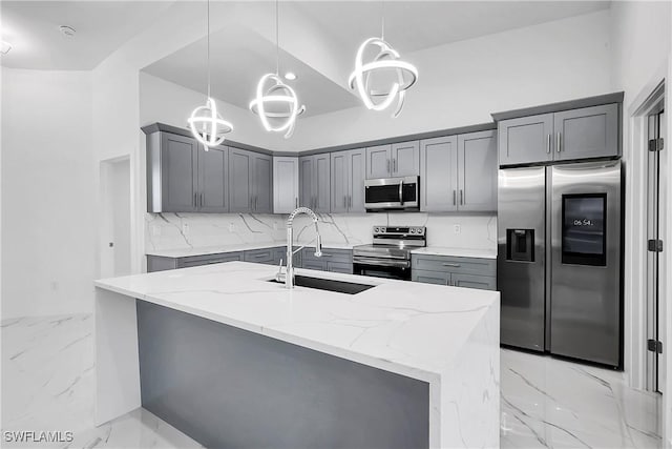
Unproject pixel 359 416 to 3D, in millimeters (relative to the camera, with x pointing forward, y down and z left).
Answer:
(1350, 769, -95)

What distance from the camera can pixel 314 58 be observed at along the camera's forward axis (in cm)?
363

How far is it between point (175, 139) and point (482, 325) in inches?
142

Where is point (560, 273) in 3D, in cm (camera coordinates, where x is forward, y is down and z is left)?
(293, 43, -195)

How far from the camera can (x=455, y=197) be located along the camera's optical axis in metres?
3.83

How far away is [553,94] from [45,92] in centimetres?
602

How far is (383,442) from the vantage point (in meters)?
1.28

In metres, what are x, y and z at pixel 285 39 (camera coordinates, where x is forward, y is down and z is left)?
(3.24, -1.77, 0.49)

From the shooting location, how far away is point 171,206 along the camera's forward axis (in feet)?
12.0

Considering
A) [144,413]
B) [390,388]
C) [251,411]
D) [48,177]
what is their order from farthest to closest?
1. [48,177]
2. [144,413]
3. [251,411]
4. [390,388]

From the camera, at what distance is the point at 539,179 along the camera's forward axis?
9.85ft

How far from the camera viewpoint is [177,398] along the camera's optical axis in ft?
6.67

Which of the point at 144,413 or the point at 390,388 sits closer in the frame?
the point at 390,388

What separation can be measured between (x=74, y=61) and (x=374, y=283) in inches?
184

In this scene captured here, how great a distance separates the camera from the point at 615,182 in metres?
2.68

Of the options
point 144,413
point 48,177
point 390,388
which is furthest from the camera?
point 48,177

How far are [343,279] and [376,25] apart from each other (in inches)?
119

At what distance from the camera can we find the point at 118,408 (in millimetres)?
2137

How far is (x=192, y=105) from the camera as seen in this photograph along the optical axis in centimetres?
421

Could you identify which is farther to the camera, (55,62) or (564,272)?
(55,62)

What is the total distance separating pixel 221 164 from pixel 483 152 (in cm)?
308

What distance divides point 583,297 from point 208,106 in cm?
336
